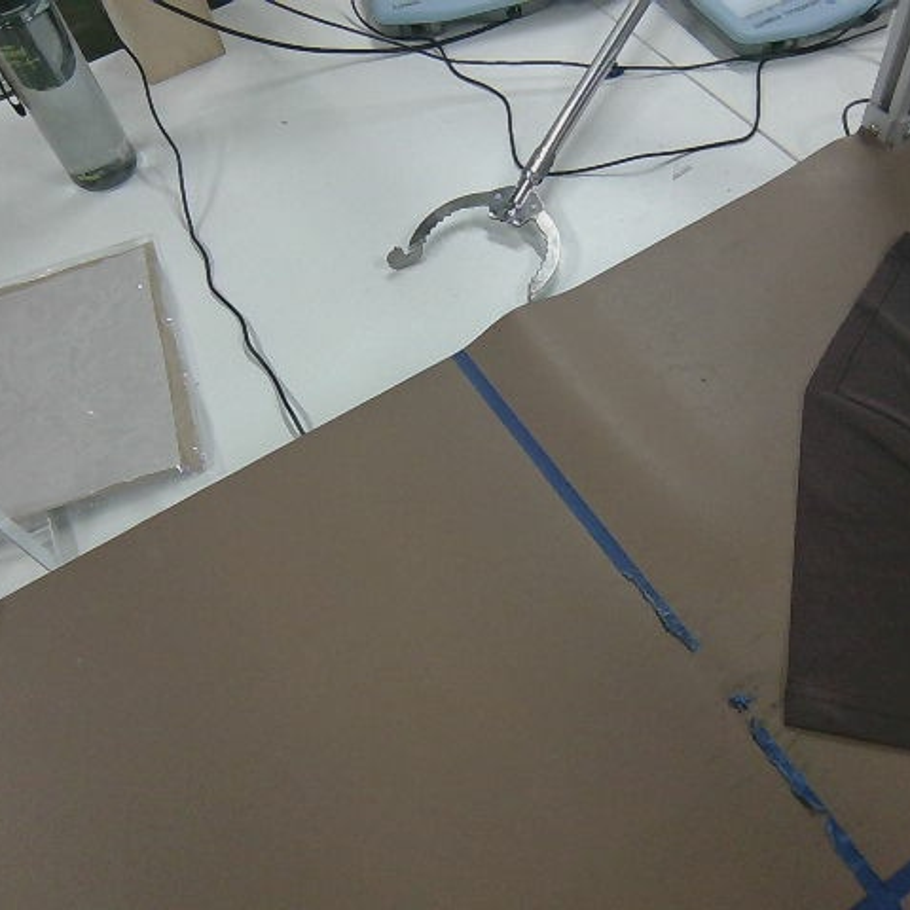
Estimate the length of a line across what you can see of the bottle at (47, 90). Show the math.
True size ~ 6.8 cm
Edges: (22, 104), (89, 68)
Apparent size = sqrt((89 - 22)**2 + (104 - 68)**2) = 76 px
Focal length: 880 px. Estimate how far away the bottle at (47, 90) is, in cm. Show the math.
Depth = focal length * true size / apparent size = 880 * 6.8 / 76 = 78.7 cm
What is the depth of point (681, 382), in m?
0.58
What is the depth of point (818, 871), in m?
0.42
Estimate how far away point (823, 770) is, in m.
0.45
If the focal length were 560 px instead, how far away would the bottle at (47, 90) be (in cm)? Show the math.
Depth = focal length * true size / apparent size = 560 * 6.8 / 76 = 50.1 cm
